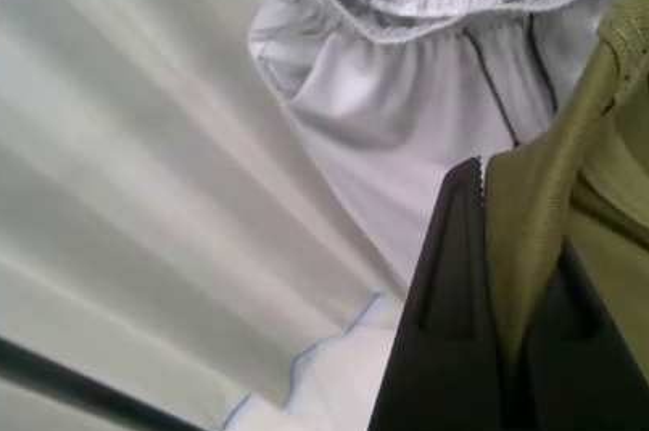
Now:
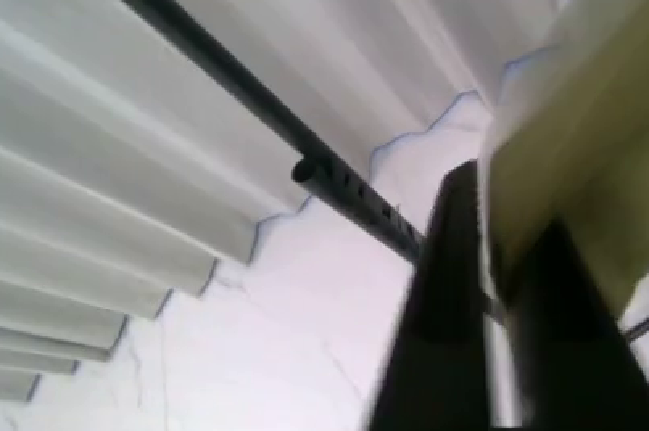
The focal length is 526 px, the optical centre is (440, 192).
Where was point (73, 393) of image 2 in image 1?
out of view
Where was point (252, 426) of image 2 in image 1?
out of view
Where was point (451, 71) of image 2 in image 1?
[363, 277]
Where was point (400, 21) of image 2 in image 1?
[309, 242]
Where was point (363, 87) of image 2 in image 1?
[278, 303]
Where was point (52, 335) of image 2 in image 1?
out of view
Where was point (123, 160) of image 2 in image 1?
[18, 416]
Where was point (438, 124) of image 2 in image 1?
[357, 325]
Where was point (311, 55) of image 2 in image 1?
[224, 282]
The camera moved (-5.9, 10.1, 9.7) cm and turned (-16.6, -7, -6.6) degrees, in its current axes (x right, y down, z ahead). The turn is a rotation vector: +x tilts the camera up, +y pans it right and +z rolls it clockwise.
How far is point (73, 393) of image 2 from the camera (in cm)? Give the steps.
In image 1: out of view, so can't triangulate
Depth by eye ≈ 148.0 cm
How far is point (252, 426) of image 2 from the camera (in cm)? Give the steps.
In image 1: out of view, so can't triangulate
Depth by eye ≈ 120.3 cm
